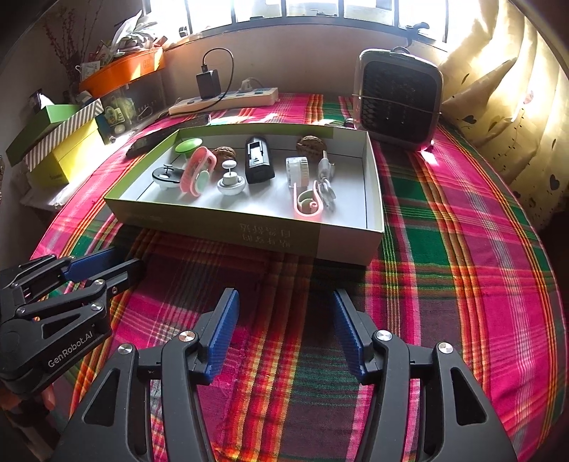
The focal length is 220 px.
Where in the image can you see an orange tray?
(121, 72)

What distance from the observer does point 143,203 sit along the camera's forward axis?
5.78 inches

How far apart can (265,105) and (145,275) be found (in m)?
0.390

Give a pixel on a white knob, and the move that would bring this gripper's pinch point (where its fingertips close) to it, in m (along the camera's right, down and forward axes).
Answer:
(230,183), offset (-0.046, -0.085, 0.055)

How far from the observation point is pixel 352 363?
72mm

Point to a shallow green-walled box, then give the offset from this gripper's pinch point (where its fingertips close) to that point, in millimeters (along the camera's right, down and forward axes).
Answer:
[249, 234], offset (-23, -39, 14)

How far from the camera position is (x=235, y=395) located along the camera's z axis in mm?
96

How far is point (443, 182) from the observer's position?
0.205 metres

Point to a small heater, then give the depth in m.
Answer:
[398,99], 0.200 m

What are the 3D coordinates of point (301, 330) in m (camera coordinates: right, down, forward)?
(0.011, 0.054, 0.120)

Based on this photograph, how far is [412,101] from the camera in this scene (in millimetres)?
191

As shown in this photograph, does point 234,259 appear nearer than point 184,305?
No

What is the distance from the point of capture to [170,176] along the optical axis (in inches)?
7.73

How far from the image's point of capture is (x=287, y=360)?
4.27 inches

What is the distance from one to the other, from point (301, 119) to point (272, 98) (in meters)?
0.115

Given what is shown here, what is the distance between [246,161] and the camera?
0.203 meters

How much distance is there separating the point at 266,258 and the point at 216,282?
38mm

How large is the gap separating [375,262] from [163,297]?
0.153m

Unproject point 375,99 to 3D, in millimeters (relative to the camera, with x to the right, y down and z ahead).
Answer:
(115, -174, 216)

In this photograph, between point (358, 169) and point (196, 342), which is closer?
point (196, 342)

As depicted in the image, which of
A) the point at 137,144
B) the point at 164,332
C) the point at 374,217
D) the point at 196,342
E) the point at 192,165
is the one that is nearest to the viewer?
the point at 196,342
